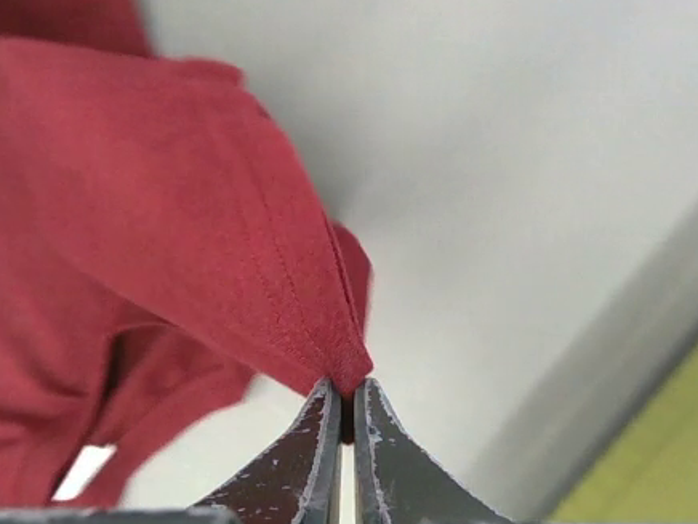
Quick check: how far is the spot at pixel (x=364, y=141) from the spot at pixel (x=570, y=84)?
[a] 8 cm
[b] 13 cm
[b]

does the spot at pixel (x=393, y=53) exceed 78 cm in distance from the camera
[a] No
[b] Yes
[a]

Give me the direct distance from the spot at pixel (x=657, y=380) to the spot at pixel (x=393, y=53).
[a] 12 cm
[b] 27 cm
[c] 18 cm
[b]

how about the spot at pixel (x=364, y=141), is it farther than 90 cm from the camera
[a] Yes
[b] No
[b]

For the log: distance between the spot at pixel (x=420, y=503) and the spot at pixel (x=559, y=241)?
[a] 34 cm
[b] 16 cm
[a]

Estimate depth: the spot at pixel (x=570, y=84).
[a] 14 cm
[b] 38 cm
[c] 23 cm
[b]

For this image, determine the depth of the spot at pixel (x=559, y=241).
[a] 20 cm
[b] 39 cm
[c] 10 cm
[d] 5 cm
[b]

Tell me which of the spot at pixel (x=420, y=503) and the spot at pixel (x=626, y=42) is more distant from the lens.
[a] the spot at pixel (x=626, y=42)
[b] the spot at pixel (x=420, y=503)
[a]

